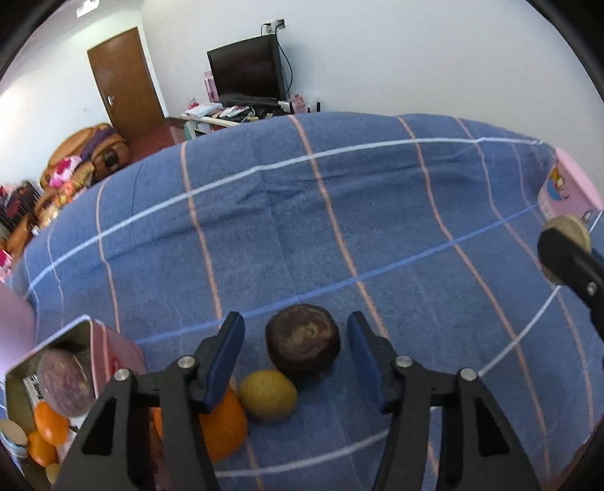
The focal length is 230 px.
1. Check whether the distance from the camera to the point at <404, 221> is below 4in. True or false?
False
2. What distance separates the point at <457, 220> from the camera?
6.3in
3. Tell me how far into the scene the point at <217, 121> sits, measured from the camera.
51.3in
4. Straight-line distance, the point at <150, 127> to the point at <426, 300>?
167.5in
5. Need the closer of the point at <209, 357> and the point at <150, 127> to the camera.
The point at <209, 357>
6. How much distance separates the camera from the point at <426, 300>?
5.0in
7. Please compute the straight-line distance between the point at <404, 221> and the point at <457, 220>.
2.2in
